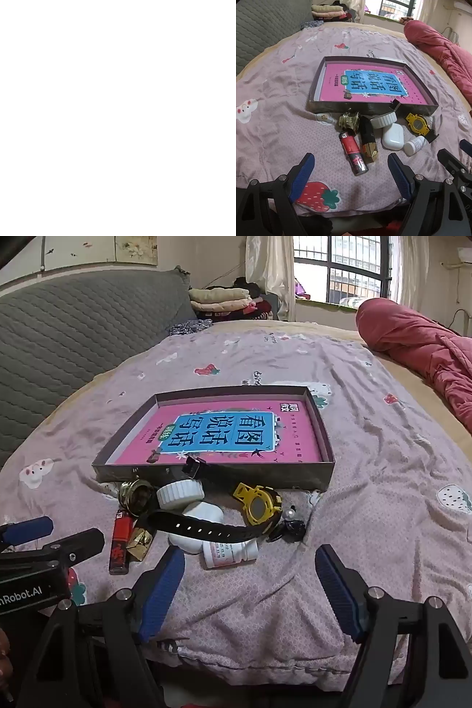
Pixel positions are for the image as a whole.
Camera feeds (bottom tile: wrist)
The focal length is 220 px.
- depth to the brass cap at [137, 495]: 23.7 centimetres.
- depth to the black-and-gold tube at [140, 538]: 20.0 centimetres.
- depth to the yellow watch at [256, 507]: 22.0 centimetres.
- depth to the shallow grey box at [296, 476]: 22.6 centimetres.
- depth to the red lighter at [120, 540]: 20.9 centimetres.
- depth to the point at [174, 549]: 10.8 centimetres.
